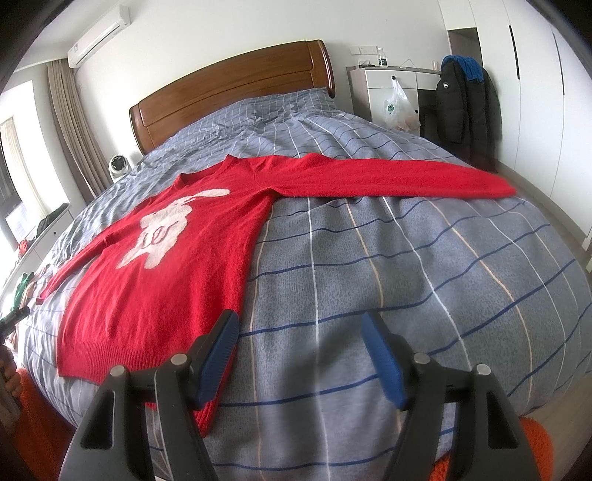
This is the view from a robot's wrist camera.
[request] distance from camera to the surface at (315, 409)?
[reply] about 0.107 metres
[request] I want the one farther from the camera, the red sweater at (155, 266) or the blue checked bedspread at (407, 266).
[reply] the red sweater
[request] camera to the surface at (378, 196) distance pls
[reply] about 0.251 metres
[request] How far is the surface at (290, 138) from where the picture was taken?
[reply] about 0.535 metres
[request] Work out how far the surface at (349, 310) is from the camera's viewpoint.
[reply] about 0.148 metres
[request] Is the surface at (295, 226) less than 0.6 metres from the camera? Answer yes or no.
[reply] yes
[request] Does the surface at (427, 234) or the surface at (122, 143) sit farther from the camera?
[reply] the surface at (122, 143)
